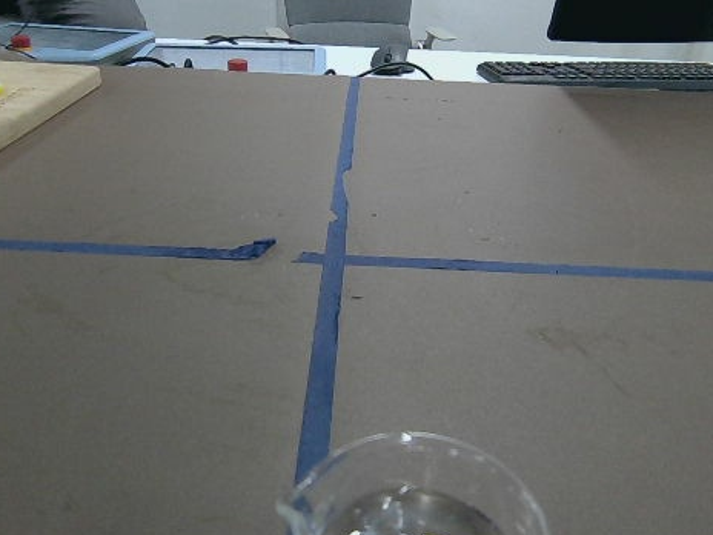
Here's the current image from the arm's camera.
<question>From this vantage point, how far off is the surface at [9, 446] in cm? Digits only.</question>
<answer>24.0</answer>
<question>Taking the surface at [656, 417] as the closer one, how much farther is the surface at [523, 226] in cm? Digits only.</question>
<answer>14.5</answer>
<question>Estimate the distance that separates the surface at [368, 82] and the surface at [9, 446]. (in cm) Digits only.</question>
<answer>53.7</answer>
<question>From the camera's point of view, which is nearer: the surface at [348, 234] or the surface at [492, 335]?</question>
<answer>surface at [492, 335]</answer>
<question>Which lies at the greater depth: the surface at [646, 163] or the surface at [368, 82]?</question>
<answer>surface at [368, 82]</answer>
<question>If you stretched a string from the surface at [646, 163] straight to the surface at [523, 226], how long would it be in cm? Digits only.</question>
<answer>16.8</answer>
